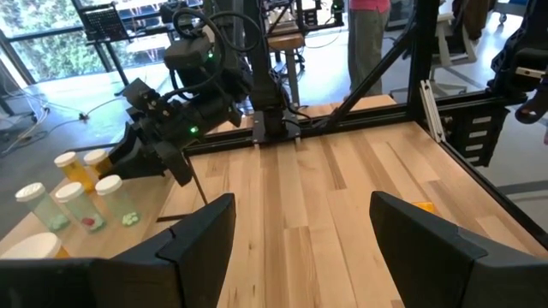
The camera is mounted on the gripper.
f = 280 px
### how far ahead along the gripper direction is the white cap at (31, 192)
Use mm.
about 186 mm

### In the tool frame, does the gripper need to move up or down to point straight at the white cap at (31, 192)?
down

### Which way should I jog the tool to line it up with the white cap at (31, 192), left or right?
left

